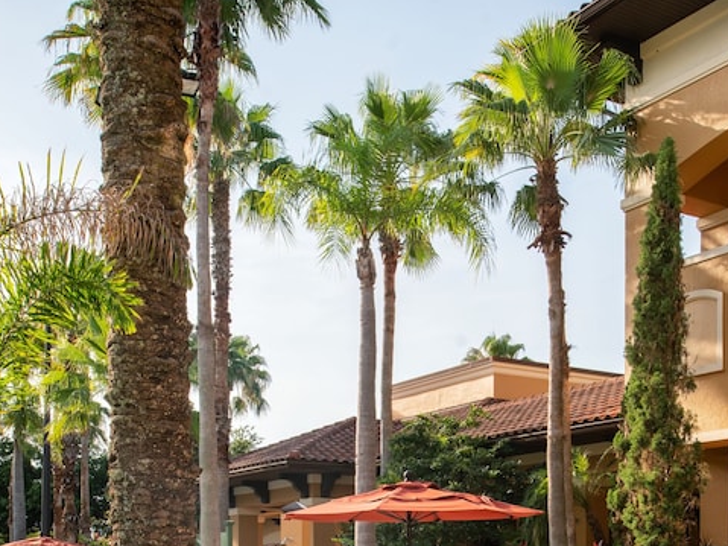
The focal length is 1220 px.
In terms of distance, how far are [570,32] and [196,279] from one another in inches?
253

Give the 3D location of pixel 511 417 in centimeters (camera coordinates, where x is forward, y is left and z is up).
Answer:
(2453, -300, -294)

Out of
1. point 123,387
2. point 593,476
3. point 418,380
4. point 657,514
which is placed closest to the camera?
point 123,387

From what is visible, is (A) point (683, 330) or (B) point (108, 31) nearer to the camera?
(B) point (108, 31)

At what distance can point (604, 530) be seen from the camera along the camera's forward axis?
2059 cm

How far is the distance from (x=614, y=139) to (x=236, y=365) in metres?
40.6

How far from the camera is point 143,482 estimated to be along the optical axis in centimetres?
627

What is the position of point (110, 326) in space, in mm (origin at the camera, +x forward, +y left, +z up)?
(6573, 1357, -288)

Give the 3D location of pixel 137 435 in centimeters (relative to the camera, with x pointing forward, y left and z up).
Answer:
(632, 117, -84)

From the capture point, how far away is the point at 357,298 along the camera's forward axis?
20519 mm

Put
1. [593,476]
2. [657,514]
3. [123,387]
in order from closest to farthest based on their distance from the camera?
[123,387] < [657,514] < [593,476]

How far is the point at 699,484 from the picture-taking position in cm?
1609

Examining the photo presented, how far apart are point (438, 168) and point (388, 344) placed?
312 centimetres

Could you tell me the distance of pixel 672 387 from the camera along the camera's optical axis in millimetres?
16220

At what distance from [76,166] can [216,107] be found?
559 inches

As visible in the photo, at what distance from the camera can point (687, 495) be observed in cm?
1601

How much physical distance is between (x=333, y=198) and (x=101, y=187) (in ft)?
41.9

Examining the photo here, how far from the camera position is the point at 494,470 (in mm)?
22170

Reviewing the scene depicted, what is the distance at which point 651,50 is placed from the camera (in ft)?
63.0

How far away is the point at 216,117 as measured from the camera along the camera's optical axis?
2084 cm

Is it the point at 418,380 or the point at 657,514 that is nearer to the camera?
the point at 657,514

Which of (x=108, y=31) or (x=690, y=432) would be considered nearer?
(x=108, y=31)

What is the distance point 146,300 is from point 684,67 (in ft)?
45.1
